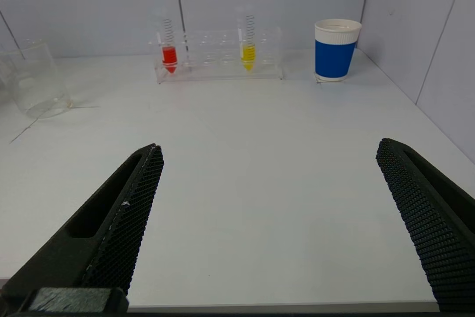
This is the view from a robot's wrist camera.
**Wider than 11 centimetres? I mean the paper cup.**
no

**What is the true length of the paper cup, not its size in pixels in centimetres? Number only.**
10.9

